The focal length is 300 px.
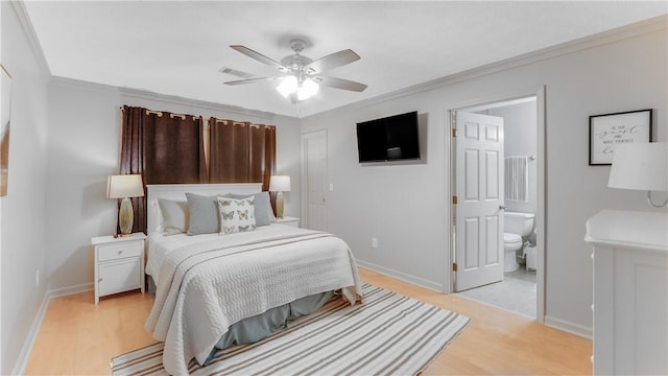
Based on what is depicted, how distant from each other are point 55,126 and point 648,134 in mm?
5283

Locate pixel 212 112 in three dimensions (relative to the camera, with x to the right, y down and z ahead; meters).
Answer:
(-1.72, -1.07, 4.29)

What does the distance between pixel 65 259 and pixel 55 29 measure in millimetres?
2408

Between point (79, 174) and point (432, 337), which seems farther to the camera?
point (79, 174)

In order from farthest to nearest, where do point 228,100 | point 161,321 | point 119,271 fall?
1. point 228,100
2. point 119,271
3. point 161,321

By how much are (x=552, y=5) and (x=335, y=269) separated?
8.26 feet

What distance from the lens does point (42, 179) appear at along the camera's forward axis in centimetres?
298

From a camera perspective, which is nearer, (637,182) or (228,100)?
(637,182)

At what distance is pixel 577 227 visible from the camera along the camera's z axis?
96.2 inches

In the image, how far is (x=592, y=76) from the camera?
2354mm

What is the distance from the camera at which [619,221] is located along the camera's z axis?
1475mm

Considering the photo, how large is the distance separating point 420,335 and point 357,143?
2607 millimetres

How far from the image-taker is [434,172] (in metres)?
3.44

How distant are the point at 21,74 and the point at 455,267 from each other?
4.01 m

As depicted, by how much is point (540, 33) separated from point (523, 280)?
2.88 meters

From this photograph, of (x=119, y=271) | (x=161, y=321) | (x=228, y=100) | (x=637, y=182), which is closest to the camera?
(x=637, y=182)

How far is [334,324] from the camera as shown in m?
2.60

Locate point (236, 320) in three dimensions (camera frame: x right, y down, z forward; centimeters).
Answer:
(-70, 94, 217)

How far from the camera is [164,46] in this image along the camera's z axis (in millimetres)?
2455

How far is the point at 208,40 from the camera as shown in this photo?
234 cm

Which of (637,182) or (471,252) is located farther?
(471,252)

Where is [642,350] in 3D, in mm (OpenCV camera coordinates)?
(989, 521, 976)

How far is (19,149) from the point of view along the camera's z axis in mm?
2037
